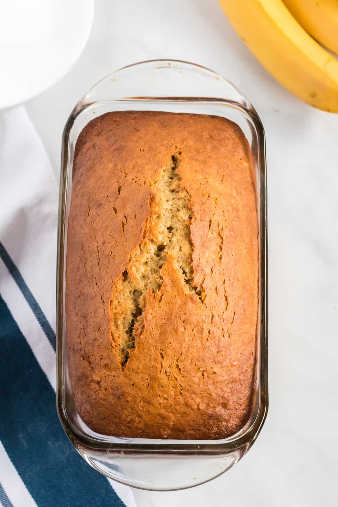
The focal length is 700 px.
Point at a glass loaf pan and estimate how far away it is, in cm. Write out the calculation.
Location: (163, 452)
Opposite edges: (160, 489), (166, 63)
Apparent size = sqrt((166 - 160)^2 + (489 - 63)^2) = 426 px
Physical size ≈ 27.7 cm
Distance from the camera = focal length * physical size / apparent size = 700 * 27.7 / 426 = 45.5 cm
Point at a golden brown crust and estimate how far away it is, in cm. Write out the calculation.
Location: (177, 322)
Opposite edges: (159, 114), (167, 436)
Apparent size = sqrt((167 - 159)^2 + (436 - 114)^2) = 322 px
Physical size ≈ 20.0 cm
Distance from the camera = focal length * physical size / apparent size = 700 * 20.0 / 322 = 43.5 cm
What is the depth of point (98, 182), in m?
0.45
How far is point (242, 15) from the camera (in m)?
0.47
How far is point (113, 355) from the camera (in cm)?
42.8
